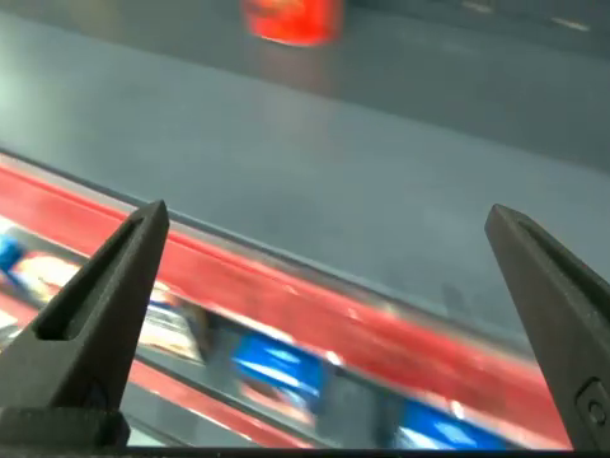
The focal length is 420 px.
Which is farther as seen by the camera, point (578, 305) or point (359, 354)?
point (359, 354)

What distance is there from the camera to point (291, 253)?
225 mm

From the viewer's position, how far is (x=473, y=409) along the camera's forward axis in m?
0.21

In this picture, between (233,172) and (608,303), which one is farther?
(233,172)

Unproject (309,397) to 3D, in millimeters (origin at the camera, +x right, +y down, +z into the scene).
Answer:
(5, 181, 446)

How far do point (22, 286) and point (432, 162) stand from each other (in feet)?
1.82

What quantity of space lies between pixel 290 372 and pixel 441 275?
26.9cm

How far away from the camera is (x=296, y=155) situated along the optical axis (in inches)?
10.75

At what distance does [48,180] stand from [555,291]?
25.6 cm

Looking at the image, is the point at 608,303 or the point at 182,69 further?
the point at 182,69

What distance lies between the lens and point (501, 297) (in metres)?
0.22

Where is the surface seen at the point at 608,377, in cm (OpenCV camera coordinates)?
(5.5, 2.7, 7.6)

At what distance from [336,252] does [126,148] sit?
15.0 cm

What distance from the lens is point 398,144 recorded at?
0.28 meters

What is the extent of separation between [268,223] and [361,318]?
0.07 metres

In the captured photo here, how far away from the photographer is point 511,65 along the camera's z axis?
0.34m

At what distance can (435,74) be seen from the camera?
0.33 m

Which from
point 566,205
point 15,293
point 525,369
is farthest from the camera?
point 15,293

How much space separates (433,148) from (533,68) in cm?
13.5

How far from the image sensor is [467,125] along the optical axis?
297mm

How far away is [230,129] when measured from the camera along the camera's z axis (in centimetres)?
28.4

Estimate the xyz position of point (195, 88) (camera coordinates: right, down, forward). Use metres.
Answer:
(-0.081, -0.104, 0.306)

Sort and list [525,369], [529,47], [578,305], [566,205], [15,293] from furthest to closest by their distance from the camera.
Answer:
[15,293] > [529,47] > [566,205] > [525,369] > [578,305]
